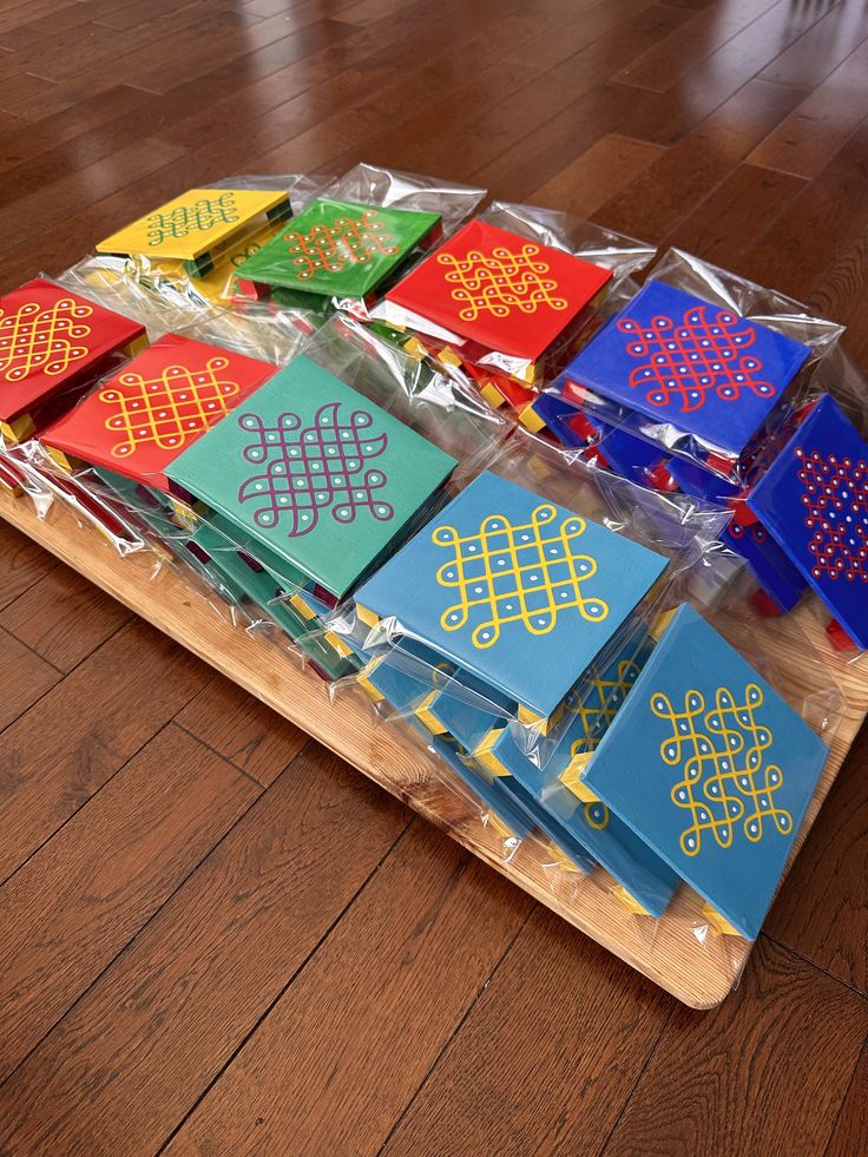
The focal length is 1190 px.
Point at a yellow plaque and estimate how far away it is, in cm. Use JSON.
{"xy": [196, 222], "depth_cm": 91.2}
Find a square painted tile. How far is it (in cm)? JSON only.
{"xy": [709, 770], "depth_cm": 64.6}
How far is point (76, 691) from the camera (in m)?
0.781
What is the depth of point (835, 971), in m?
0.664
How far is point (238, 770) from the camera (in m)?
0.742
